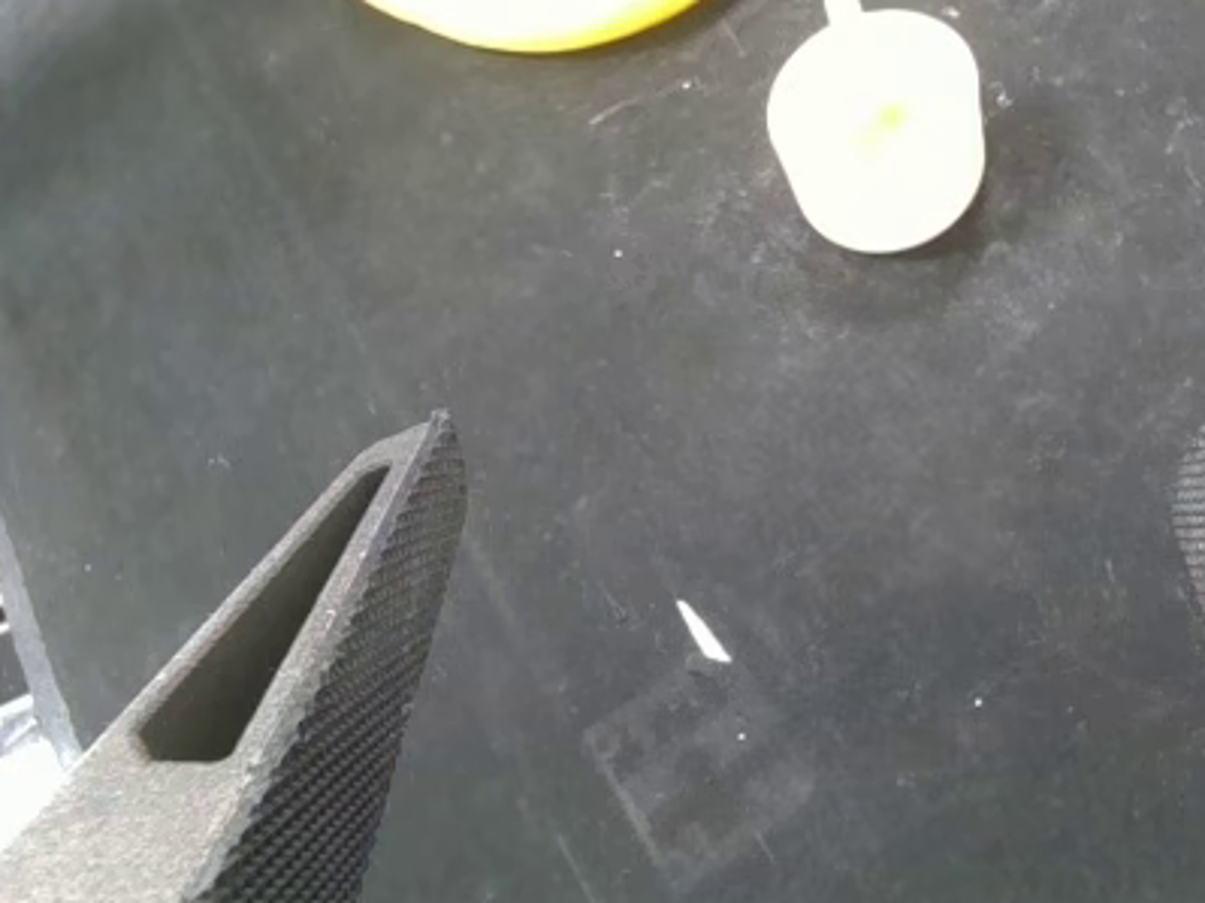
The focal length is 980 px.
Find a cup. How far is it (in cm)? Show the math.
Location: (880, 143)
Opposite edges: (768, 92), (986, 165)
Size in the image = sqrt((986 - 768)^2 + (165 - 92)^2) = 230 px
Physical size ≈ 6.3 cm
Depth = focal length * physical size / size in the image = 980 * 6.3 / 230 = 26.8 cm
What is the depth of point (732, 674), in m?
0.260
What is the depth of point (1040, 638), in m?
0.239
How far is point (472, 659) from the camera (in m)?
0.286
